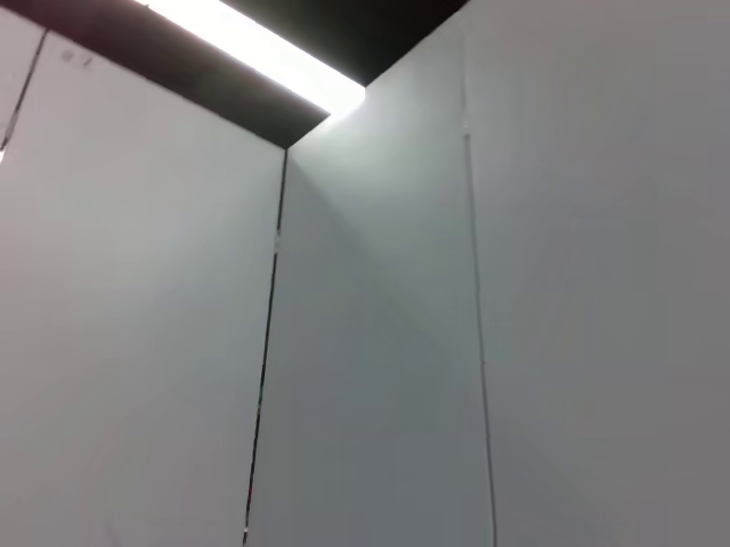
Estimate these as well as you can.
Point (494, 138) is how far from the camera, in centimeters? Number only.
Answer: 80.2
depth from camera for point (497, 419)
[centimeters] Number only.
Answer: 68.1
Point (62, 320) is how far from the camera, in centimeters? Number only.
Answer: 86.3
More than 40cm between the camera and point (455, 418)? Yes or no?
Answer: Yes
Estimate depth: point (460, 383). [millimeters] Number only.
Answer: 735
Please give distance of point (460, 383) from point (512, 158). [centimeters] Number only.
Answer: 25.4
